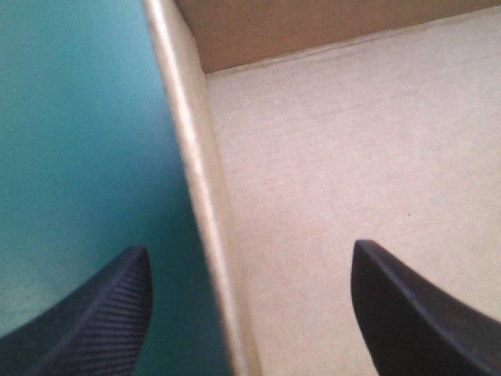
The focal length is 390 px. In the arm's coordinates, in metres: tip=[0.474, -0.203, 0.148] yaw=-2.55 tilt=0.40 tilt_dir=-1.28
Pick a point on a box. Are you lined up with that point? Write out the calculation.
Box: at (338, 121)
Going straight down, the gripper lands at: (234, 239)
Gap right in the image: about 0.051 m
Gap up in the image: about 0.055 m
Image right, in the arm's axes = (cos(yaw), sin(yaw)) = (cos(-2.55), sin(-2.55)) = (-0.830, -0.558)
Image up, in the arm's axes = (-sin(yaw), cos(yaw)) = (0.558, -0.830)
Move = gap right * image right + gap up * image up = 0.051 * (-0.830, -0.558) + 0.055 * (0.558, -0.830) = (-0.012, -0.074) m
New position = tip + move = (0.474, -0.203) + (-0.012, -0.074) = (0.462, -0.277) m
Length of the move = sqrt((-0.012)^2 + (-0.074)^2) = 0.075 m
Lined up (within 0.02 m)? 0.075 >= 0.02, so no
